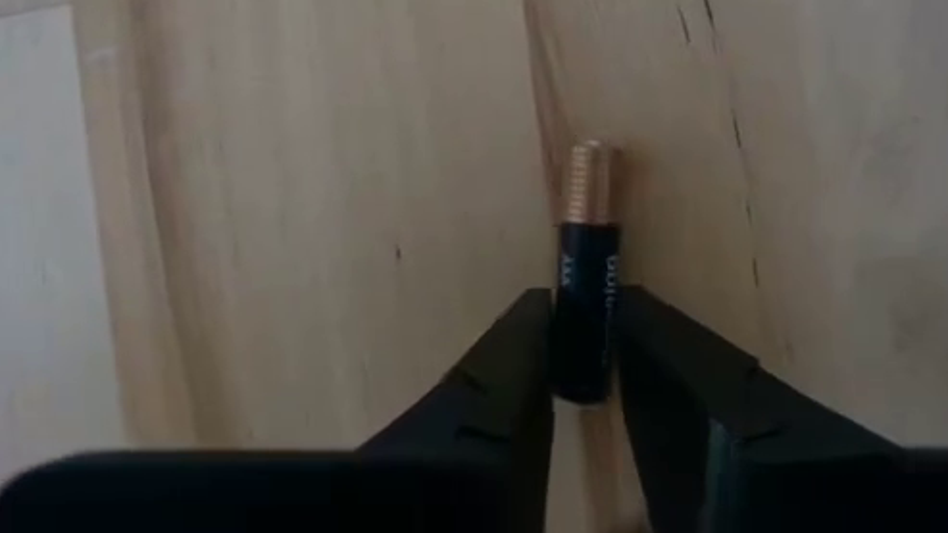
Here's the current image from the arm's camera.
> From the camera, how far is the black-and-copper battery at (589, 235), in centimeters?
Around 10.4 cm.
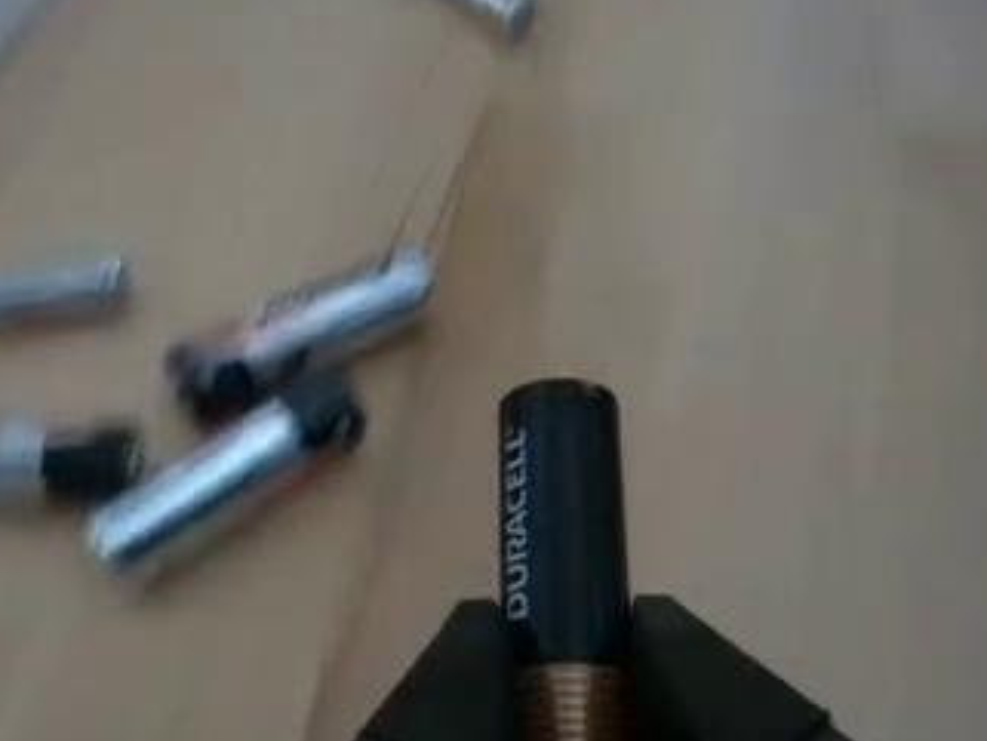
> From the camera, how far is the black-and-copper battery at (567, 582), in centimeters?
Around 10.2 cm.
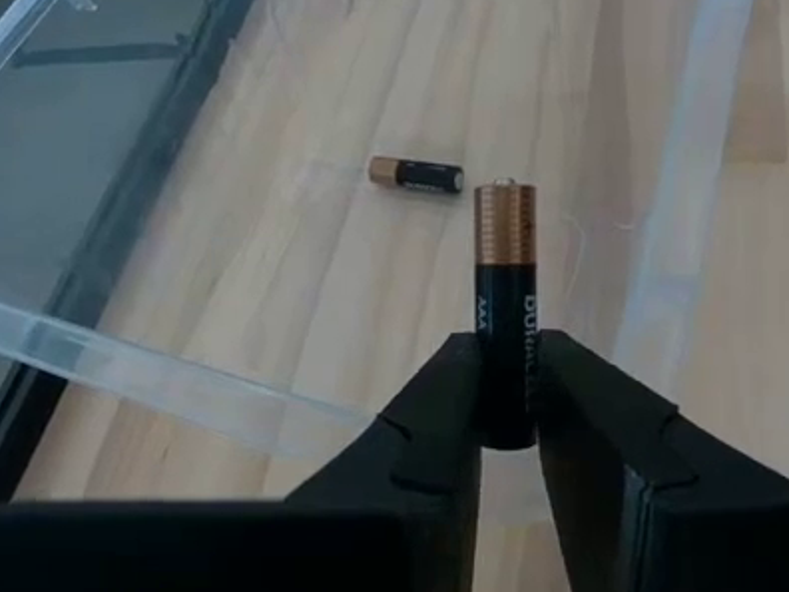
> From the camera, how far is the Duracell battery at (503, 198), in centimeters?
Around 10.2 cm.
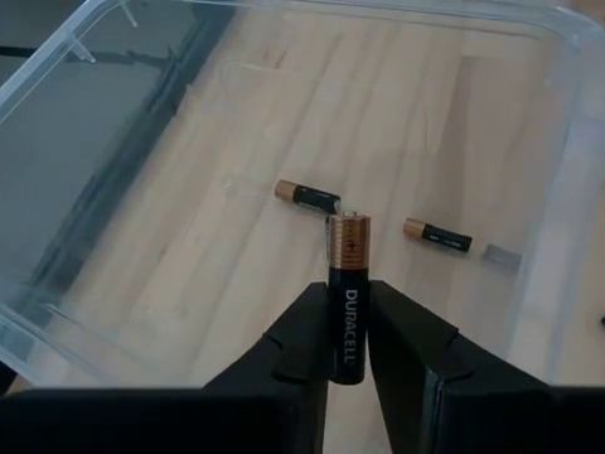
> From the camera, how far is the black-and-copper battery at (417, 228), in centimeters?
Around 26.8 cm.
